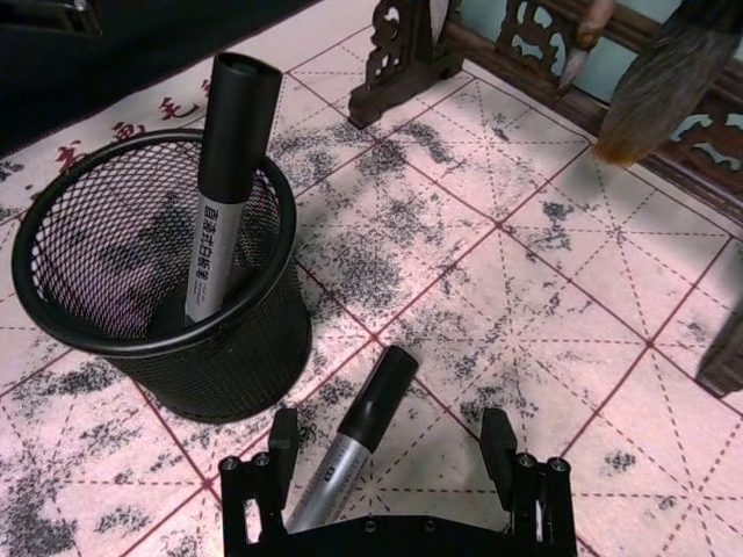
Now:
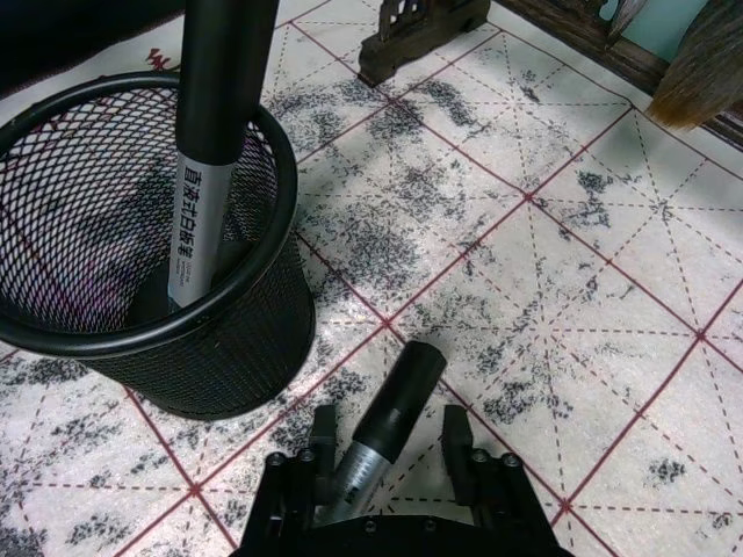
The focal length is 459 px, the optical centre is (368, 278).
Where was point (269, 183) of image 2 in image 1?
[272, 217]
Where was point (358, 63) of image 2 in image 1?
[348, 108]
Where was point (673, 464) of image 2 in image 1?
[626, 456]
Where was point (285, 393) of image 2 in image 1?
[285, 399]
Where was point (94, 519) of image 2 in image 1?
[119, 510]
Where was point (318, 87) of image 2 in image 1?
[313, 130]
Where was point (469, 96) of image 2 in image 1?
[447, 137]
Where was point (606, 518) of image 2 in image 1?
hidden
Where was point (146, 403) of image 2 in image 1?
[163, 409]
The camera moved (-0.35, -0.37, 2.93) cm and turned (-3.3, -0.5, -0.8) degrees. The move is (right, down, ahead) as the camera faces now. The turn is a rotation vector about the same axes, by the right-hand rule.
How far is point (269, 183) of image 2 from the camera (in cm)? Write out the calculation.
Same point in image 1: (272, 217)
Lens distortion: small
Without the rotation = (272, 217) rotated by (3.3, 0.5, 0.8) degrees = (276, 189)
Shift in x = 276 - 269 = 7 px, too small to triangulate
Depth ~ 14.6 cm
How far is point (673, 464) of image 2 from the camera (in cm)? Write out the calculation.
Same point in image 1: (626, 456)
Lens distortion: small
Without the rotation = (626, 456) rotated by (3.3, 0.5, 0.8) degrees = (624, 431)
Shift in x = 624 - 673 = -49 px
Pixels from centre = 624 - 368 = 256 px
Depth = (focal length * move right - pixels from centre * move ahead) / shift = (459 * (-0.35) - 256 * 2.93) / (-49) = (-160.65 - 750.08) / (-49) = -910.73 / (-49) = 18.6 cm
